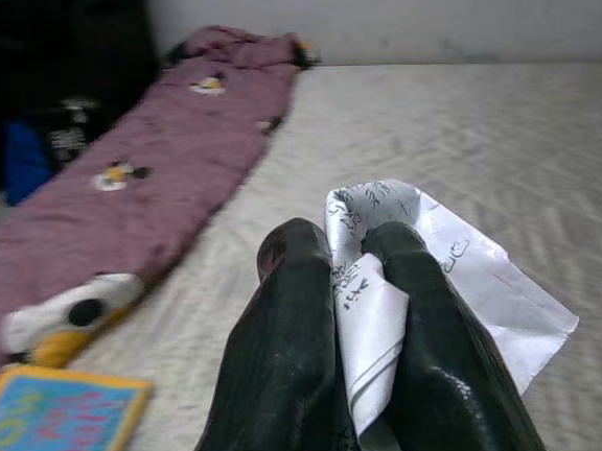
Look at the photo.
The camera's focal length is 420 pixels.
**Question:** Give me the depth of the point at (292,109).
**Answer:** About 115.8 centimetres.

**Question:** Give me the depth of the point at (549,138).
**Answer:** About 90.2 centimetres.

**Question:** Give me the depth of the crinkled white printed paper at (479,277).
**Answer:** About 10.9 centimetres.

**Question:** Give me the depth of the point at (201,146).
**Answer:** About 97.5 centimetres.

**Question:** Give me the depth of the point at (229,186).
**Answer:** About 85.8 centimetres.

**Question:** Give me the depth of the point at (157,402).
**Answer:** About 51.2 centimetres.

